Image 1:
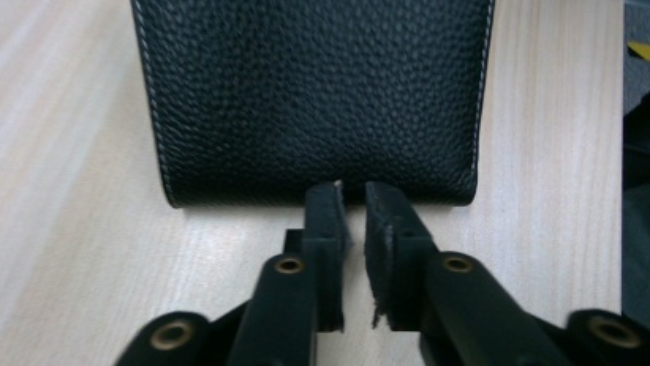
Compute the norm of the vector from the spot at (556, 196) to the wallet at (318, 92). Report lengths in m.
0.099 meters

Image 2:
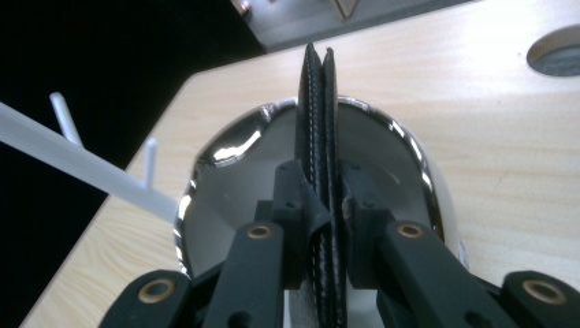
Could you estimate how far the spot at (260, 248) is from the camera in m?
0.065 meters

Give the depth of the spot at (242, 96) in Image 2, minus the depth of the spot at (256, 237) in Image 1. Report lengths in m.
0.305 meters

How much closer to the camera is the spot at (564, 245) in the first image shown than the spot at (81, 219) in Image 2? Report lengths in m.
0.475 meters

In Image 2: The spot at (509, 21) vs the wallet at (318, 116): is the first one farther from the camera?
Yes

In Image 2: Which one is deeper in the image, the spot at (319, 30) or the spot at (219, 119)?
The spot at (319, 30)

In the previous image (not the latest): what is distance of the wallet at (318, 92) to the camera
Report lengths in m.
0.114 meters

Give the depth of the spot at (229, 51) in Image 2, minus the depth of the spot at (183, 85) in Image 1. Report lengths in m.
0.911 meters

